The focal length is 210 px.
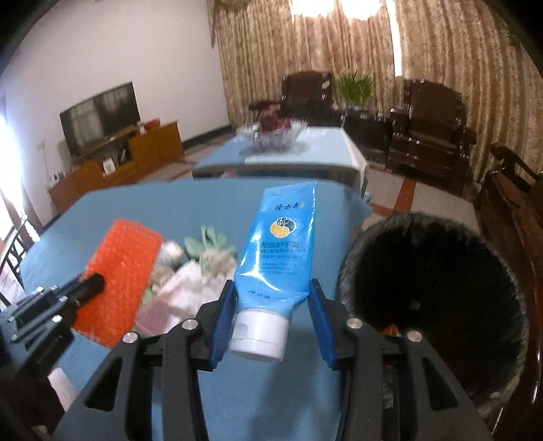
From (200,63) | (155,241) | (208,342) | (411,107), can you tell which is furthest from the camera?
(200,63)

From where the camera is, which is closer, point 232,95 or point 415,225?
point 415,225

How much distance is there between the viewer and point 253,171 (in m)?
0.65

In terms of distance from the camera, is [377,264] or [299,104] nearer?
[377,264]

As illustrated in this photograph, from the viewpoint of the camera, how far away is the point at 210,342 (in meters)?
0.07

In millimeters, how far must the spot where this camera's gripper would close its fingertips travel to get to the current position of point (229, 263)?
140

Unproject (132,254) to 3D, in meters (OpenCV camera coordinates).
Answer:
(-0.128, 0.022, 0.161)

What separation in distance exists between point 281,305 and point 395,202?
1468 millimetres

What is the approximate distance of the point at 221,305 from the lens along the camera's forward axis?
9.3 cm

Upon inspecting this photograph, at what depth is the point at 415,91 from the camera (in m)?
1.46

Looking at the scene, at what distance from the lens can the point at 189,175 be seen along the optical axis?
2090 mm

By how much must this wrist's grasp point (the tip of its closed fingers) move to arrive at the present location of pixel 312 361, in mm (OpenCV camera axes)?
(41, 98, 55)

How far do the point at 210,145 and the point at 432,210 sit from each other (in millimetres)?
3190

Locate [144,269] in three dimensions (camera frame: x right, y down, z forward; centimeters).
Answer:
(-11.5, 3.5, 16.2)

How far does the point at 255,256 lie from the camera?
0.13 metres

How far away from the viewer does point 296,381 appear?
0.17 metres

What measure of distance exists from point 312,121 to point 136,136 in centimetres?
224.0

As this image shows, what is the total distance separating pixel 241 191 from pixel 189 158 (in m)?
2.61

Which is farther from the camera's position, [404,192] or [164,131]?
[164,131]

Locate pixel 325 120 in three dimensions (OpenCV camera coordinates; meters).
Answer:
(0.629, -1.304, 2.149)

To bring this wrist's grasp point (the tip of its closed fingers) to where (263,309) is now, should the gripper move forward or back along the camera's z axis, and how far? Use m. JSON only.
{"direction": "back", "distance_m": 0.032}

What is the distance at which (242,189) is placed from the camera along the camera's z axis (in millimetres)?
502

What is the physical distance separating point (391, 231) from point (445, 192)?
1.71 m

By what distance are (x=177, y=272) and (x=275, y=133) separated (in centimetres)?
55.3

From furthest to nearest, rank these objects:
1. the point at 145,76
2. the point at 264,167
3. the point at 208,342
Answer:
1. the point at 145,76
2. the point at 264,167
3. the point at 208,342

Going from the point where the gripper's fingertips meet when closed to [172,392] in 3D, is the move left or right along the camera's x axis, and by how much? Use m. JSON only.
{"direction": "left", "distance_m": 0.030}

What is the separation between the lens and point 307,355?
7.48 inches
